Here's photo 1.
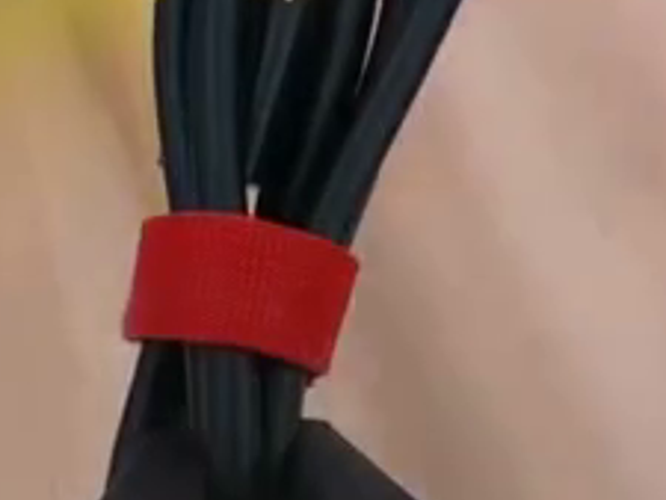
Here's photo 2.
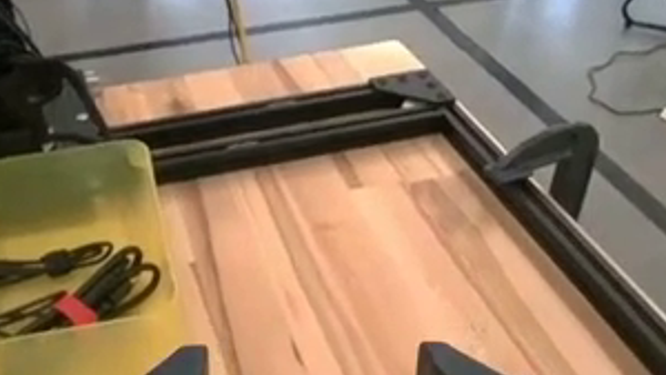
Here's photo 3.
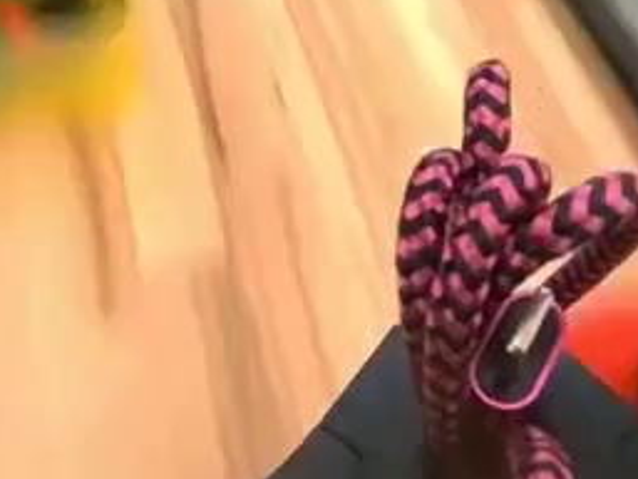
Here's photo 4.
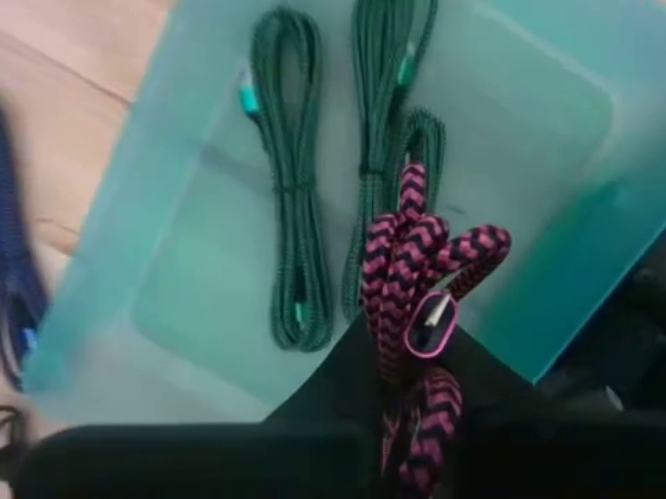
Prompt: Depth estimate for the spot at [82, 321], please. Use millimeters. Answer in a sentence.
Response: The camera sees the spot at [82, 321] at a depth of 264 mm.

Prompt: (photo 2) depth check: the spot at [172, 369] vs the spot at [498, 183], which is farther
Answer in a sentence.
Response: Of the spot at [172, 369] and the spot at [498, 183], the more distant from the viewpoint is the spot at [498, 183].

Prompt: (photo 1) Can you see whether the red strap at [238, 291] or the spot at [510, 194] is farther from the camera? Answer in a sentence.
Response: Of the red strap at [238, 291] and the spot at [510, 194], the camera is farther from the spot at [510, 194].

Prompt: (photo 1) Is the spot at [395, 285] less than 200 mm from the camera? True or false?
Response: false

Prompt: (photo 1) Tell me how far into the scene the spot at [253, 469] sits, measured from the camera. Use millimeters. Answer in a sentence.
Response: Seen from the camera, the spot at [253, 469] lies at a depth of 95 mm.

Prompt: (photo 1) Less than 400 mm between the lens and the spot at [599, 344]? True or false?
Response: true

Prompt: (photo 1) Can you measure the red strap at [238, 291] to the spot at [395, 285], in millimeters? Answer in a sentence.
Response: Measured point to point, the red strap at [238, 291] and the spot at [395, 285] are 201 mm apart.

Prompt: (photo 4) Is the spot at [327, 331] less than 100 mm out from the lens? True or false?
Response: false

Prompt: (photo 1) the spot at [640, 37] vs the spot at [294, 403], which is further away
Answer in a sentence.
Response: Of the spot at [640, 37] and the spot at [294, 403], the camera is farther from the spot at [640, 37].

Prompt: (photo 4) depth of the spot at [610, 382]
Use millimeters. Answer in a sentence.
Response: The camera sees the spot at [610, 382] at a depth of 173 mm.

